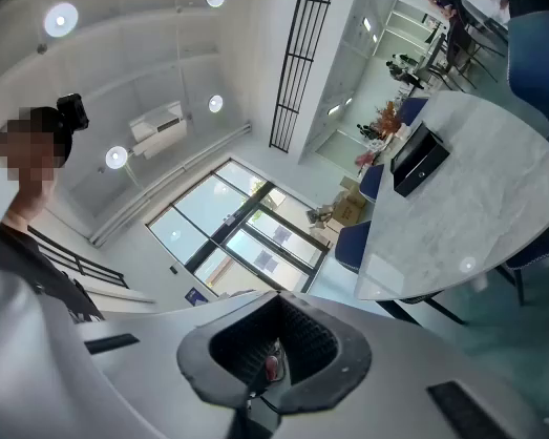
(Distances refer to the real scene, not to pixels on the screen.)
the spot at pixel x=177, y=228 → the spot at pixel x=304, y=356 length: 4.43m
camera-nearest of the spot at pixel x=275, y=120 and the spot at pixel x=347, y=205: the spot at pixel x=347, y=205
nearer the camera, the spot at pixel x=177, y=228 or the spot at pixel x=268, y=136: the spot at pixel x=177, y=228
